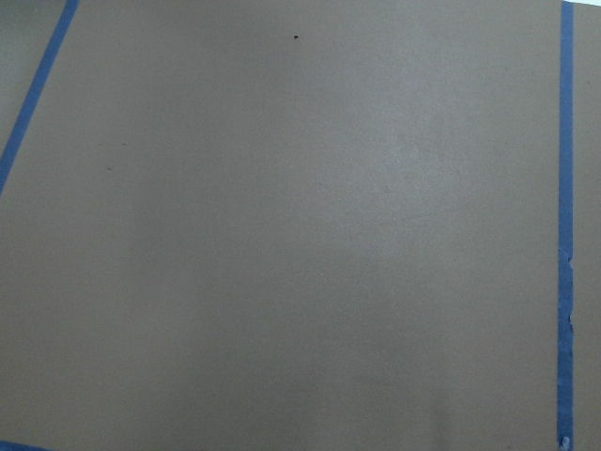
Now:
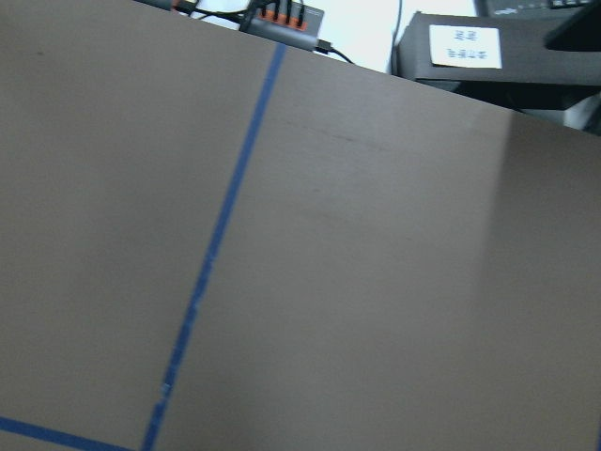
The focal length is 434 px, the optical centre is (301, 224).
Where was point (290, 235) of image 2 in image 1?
out of view
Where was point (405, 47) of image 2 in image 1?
out of view
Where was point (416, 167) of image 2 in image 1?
out of view
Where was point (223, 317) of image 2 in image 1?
out of view
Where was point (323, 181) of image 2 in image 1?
out of view
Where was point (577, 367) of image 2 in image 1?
out of view
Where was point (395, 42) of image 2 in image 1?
out of view
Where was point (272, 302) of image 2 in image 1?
out of view
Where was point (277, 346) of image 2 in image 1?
out of view
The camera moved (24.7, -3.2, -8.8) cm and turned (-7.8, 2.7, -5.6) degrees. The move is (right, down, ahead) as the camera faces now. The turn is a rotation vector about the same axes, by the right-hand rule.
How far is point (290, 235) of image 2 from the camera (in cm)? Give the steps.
Match in image 1: out of view, so can't triangulate
Depth by eye ≈ 40.5 cm
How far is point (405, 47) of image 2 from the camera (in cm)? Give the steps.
Match in image 1: out of view, so can't triangulate
Depth by eye ≈ 51.4 cm
